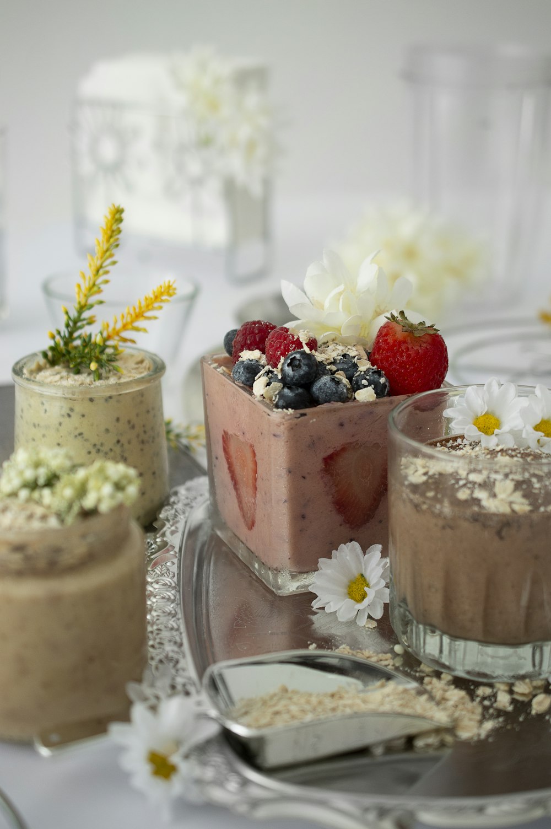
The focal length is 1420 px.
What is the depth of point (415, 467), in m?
0.491
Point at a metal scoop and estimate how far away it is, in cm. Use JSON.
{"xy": [312, 730], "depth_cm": 45.7}
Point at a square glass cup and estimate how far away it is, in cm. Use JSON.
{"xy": [292, 478], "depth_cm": 52.5}
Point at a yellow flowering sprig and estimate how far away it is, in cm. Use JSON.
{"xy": [88, 297], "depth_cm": 57.6}
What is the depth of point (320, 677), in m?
0.486
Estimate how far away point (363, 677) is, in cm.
48.8
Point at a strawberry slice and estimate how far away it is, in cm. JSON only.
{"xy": [242, 474], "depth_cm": 55.4}
